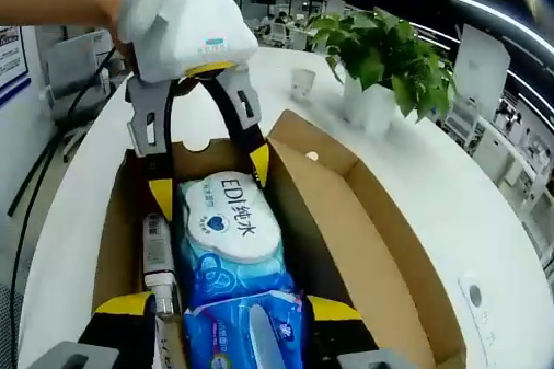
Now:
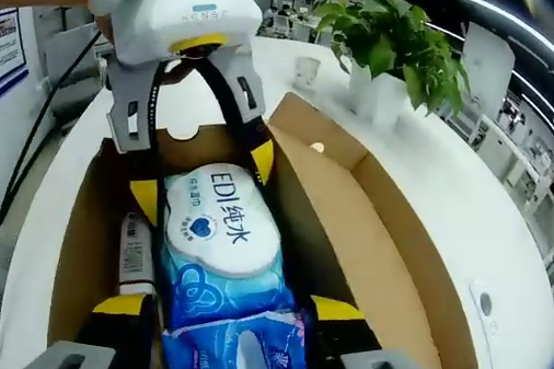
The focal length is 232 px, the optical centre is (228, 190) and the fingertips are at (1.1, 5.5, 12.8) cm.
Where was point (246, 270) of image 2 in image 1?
[254, 256]
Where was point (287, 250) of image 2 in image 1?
[287, 242]
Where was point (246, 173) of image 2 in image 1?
[250, 179]
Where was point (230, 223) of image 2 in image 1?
[240, 220]
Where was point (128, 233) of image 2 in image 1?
[150, 231]
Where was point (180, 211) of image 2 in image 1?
[198, 211]
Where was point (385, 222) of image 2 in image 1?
[375, 222]
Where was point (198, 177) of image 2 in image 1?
[211, 183]
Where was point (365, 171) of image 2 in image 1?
[356, 176]
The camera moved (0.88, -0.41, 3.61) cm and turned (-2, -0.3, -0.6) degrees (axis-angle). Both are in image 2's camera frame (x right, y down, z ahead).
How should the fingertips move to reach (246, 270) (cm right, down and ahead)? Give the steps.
Match in image 1: (254, 256)
Lens distortion: small
Corrected for the turn = (254, 256) rotated by (2, 0.3, 0.6) degrees = (254, 248)
Parallax in y = 248 − 270 = -22 px
Pixels from centre = 248 − 190 = 58 px
Depth = (focal length × move down − pixels from centre × move ahead) / parallax = (232 × (-0.41) − 58 × 3.61) / (-22) = (-95.12 − 209.38) / (-22) = -304.5 / (-22) = 13.8 cm
Right of the camera ≈ 1.1 cm
Down from the camera ≈ 5.0 cm
From the fingertips = (right, down, depth) − fingertips = (1.1, 5.0, 13.8) − (1.1, 5.5, 12.8) = (0.0, -0.5, 1.0) cm
Between the fingers? maybe
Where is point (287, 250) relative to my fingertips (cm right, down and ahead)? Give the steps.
Match in image 1: (287, 242)
Lens distortion: small
Corrected for the turn = (287, 242) rotated by (2, 0.3, 0.6) degrees = (287, 234)
Parallax in y = 234 − 250 = -16 px
Pixels from centre = 234 − 190 = 44 px
Depth = (focal length × move down − pixels from centre × move ahead) / parallax = (232 × (-0.41) − 44 × 3.61) / (-16) = (-95.12 − 158.84) / (-16) = -253.96 / (-16) = 15.9 cm
Right of the camera ≈ 4.2 cm
Down from the camera ≈ 4.3 cm
From the fingertips = (right, down, depth) − fingertips = (4.2, 4.3, 15.9) − (1.1, 5.5, 12.8) = (3.1, -1.2, 3.1) cm
Between the fingers? no
